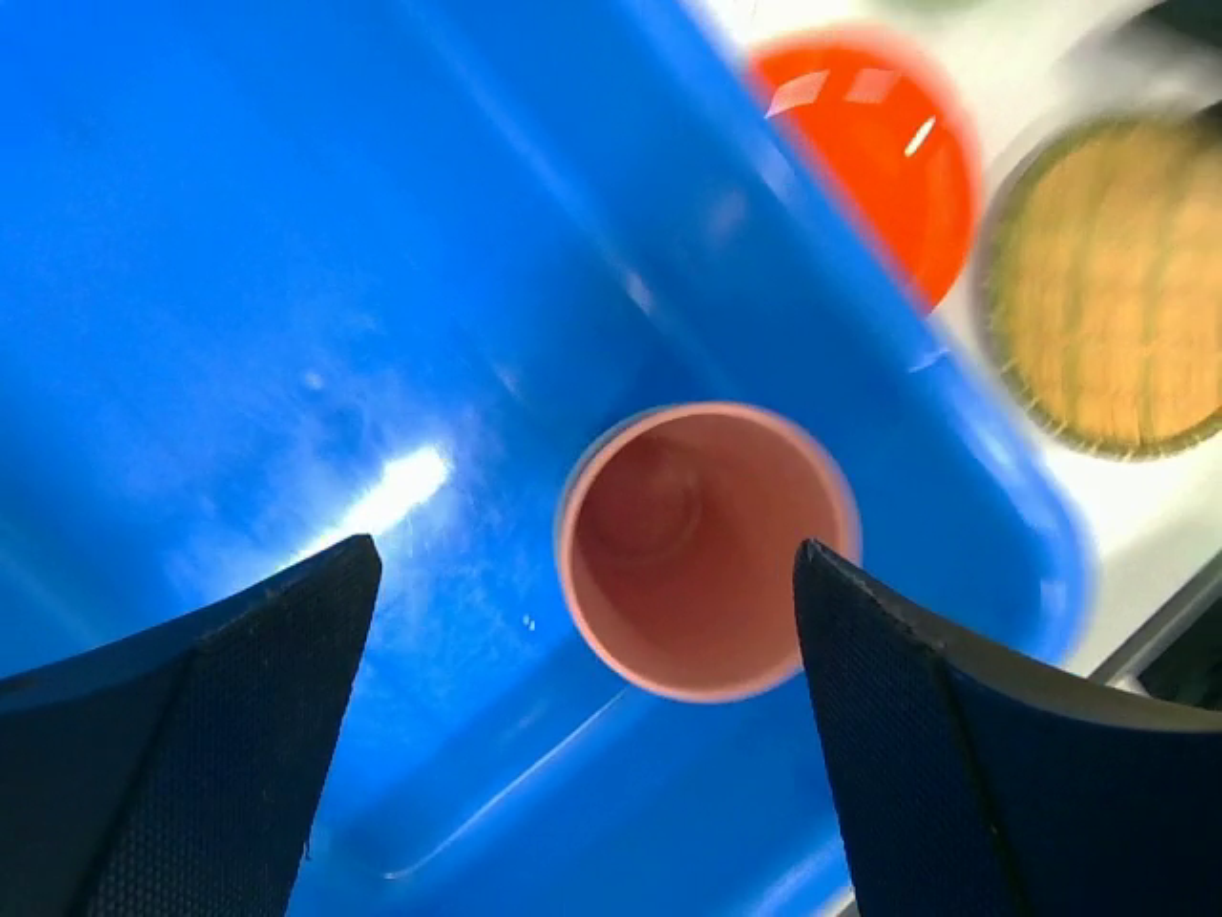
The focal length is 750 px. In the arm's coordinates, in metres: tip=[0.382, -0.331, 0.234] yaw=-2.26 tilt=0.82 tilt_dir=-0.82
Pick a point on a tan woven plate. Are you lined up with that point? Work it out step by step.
Tan woven plate: at (1104, 247)
Spot straight below the gripper: (559, 509)
Gap right in the image ≈ 0.294 m
Gap up in the image ≈ 0.115 m
Image right, in the arm's axes = (cos(yaw), sin(yaw)) = (cos(-2.26), sin(-2.26)) = (-0.636, -0.772)
Image up, in the arm's axes = (-sin(yaw), cos(yaw)) = (0.772, -0.636)
Move = gap right · image right + gap up · image up = 0.294 · (-0.636, -0.772) + 0.115 · (0.772, -0.636) = (-0.098, -0.300) m
Target = tip + move = (0.382, -0.331) + (-0.098, -0.300) = (0.284, -0.631) m
Distance to move = √((-0.098)² + (-0.300)²) = 0.316 m
Lined up (within 0.02 m)? 0.316 ≥ 0.02, so no
